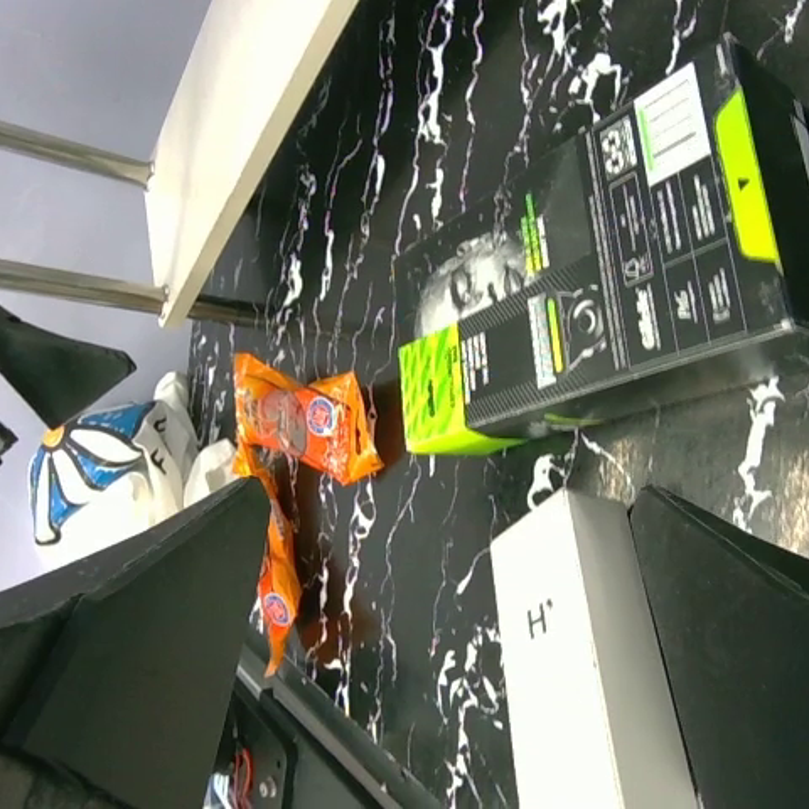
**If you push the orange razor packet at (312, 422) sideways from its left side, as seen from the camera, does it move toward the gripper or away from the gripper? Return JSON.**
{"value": "toward the gripper"}

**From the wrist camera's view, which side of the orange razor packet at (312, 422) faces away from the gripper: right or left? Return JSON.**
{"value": "left"}

